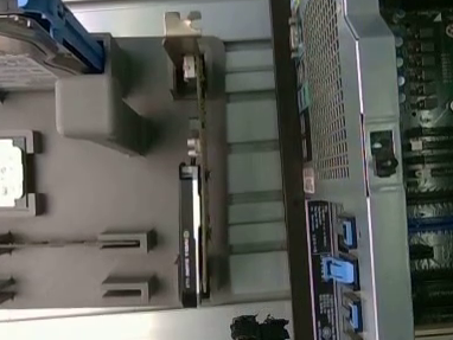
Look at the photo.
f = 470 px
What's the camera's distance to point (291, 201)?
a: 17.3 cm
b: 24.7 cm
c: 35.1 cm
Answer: c
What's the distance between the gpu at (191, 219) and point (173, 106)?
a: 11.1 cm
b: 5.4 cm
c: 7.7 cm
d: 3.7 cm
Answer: a
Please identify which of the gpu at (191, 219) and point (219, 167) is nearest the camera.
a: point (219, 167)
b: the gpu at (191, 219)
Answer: b
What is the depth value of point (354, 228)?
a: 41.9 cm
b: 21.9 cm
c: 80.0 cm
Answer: b
